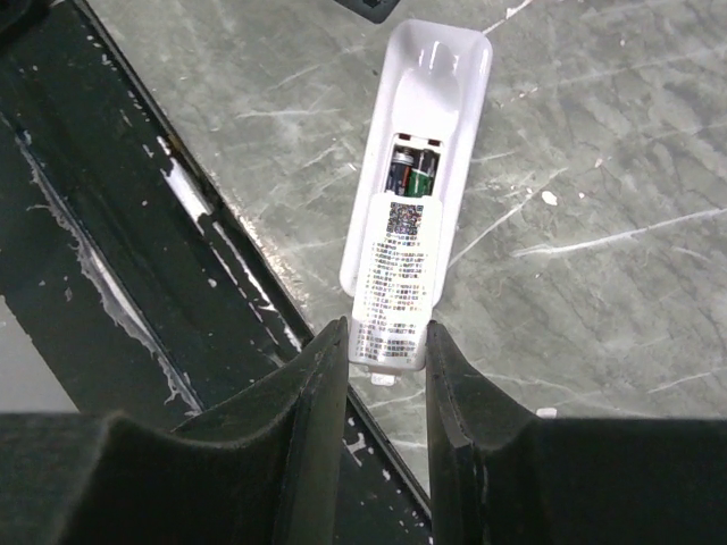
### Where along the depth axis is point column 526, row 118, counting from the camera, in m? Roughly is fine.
Roughly 0.23 m from the viewpoint.

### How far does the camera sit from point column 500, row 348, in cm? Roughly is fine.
About 24 cm.

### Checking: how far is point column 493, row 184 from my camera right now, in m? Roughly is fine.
That's 0.24 m.

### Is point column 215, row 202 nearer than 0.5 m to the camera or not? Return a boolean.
true

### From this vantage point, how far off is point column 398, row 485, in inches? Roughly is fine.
Around 10 in.

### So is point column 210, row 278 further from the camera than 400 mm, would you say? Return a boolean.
false

